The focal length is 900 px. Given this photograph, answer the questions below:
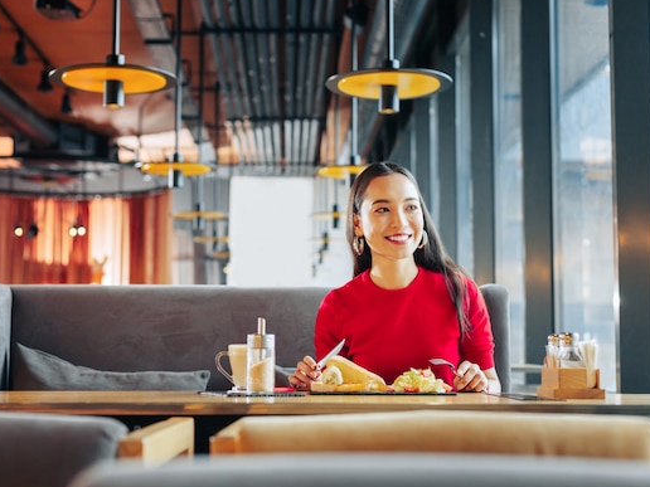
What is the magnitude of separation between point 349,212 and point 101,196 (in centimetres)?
1620

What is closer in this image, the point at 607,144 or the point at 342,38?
the point at 607,144

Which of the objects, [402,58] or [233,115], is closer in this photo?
[402,58]

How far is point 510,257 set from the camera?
18.6 ft

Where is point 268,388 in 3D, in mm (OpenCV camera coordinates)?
(-133, 343, 2128)

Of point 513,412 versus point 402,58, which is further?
point 402,58

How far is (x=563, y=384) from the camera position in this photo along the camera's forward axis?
1980mm

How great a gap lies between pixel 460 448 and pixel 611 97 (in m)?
2.75

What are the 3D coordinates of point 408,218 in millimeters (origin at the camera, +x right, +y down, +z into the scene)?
(238, -71, 2551)

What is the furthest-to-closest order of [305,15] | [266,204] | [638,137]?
[266,204], [305,15], [638,137]

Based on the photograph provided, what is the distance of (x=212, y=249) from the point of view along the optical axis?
17312 millimetres

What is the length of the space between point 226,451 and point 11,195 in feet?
59.0

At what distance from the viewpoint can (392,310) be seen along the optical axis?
2.55 m

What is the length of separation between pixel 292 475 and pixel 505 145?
17.1 ft

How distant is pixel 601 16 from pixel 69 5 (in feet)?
13.9

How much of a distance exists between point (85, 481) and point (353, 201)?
205 cm

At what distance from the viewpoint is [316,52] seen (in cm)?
862

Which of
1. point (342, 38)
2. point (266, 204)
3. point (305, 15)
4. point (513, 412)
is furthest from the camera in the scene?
point (266, 204)

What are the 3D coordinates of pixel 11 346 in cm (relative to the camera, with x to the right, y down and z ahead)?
(-115, 38, 329)

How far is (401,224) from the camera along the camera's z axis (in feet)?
8.29

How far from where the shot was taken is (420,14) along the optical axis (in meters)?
6.25

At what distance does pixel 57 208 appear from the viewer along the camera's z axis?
18.6m

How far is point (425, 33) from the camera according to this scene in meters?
8.10
